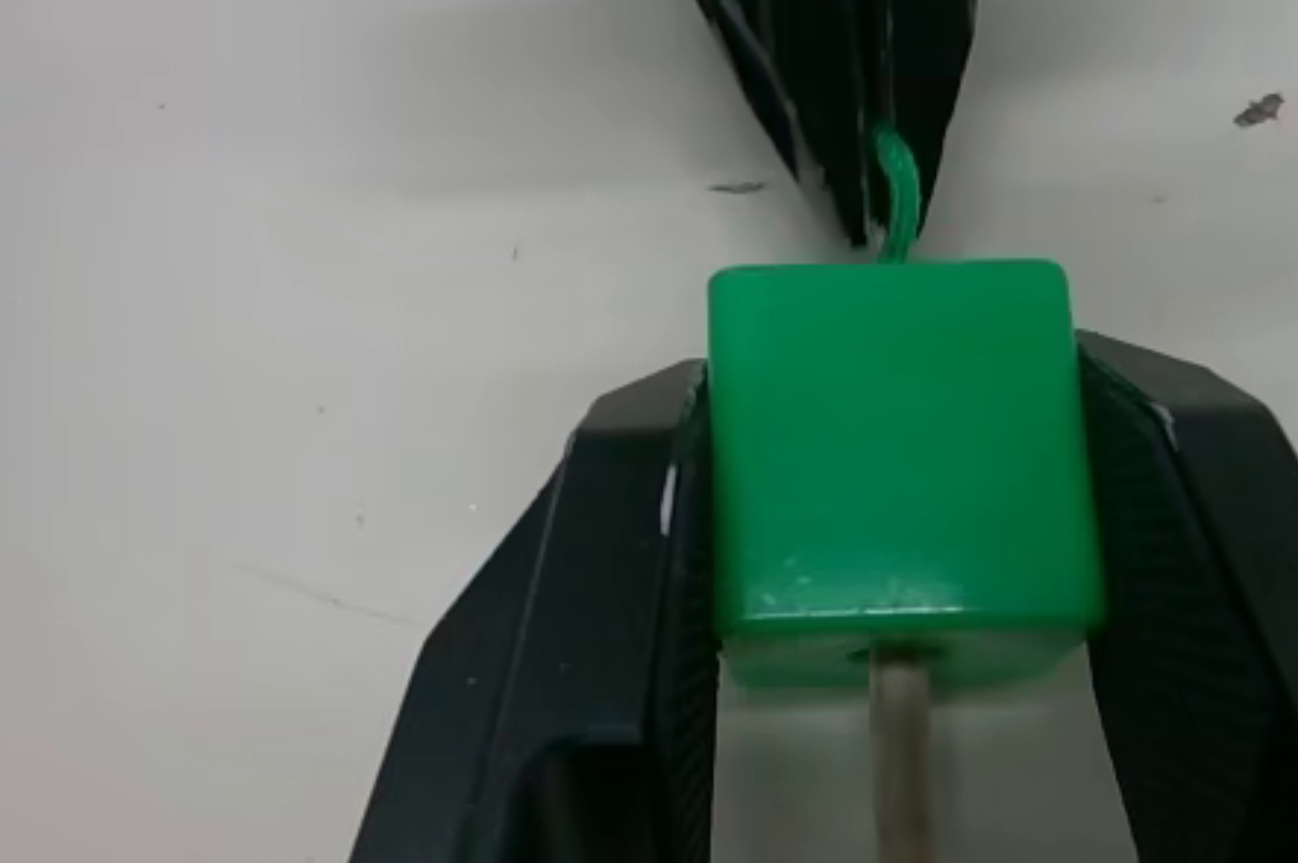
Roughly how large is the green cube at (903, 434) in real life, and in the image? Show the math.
Physical size ~ 2.8 cm
Edges: (898, 262), (910, 640)
Size in pixels = sqrt((910 - 898)**2 + (640 - 262)**2) = 378 px
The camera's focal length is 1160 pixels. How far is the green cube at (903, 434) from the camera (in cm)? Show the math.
Distance = focal length * physical size / size in pixels = 1160 * 2.8 / 378 = 8.6 cm
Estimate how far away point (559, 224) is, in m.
0.117
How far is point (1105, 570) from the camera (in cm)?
8.1
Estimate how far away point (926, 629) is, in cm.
7.9
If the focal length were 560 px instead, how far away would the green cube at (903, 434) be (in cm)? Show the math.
Distance = focal length * physical size / size in pixels = 560 * 2.8 / 378 = 4.1 cm
